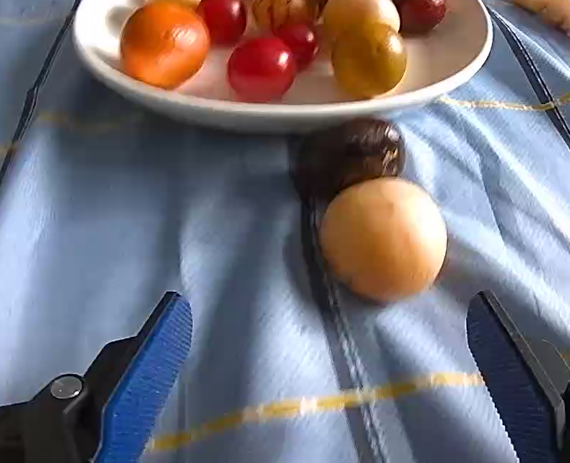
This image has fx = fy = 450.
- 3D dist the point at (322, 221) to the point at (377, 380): 61 millimetres
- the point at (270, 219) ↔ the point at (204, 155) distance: 47 millimetres
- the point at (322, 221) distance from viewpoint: 165 millimetres
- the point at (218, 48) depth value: 241 millimetres
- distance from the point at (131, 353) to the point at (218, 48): 201 millimetres
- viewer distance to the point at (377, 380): 144 millimetres
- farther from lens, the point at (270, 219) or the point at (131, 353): the point at (270, 219)
